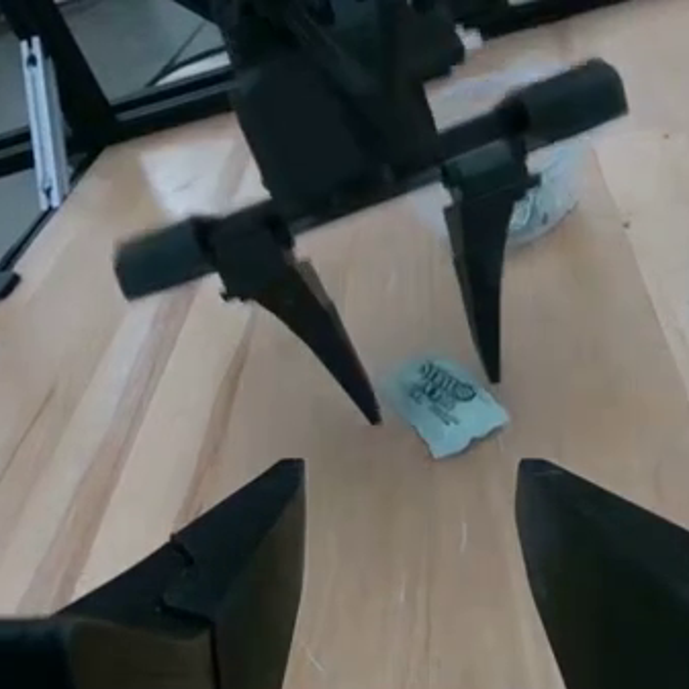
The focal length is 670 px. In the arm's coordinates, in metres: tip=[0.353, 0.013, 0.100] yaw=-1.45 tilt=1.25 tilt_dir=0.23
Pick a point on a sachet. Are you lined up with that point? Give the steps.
Sachet: at (448, 403)
Where the gripper would land if it went straight down: below the picture
Gap right in the picture: about -0.001 m
Gap up in the picture: about 0.128 m
Picture right, in the arm's axes = (cos(yaw), sin(yaw)) = (cos(-1.45), sin(-1.45)) = (0.121, -0.993)
Picture up, in the arm's axes = (-sin(yaw), cos(yaw)) = (0.993, 0.121)
Move = gap right * picture right + gap up * picture up = -0.001 * (0.121, -0.993) + 0.128 * (0.993, 0.121) = (0.127, 0.016) m
Goal = tip + move = (0.353, 0.013) + (0.127, 0.016) = (0.480, 0.029) m
Length of the move = sqrt(0.127^2 + 0.016^2) = 0.128 m
Lined up (within 0.02 m)? 0.128 >= 0.02, so no
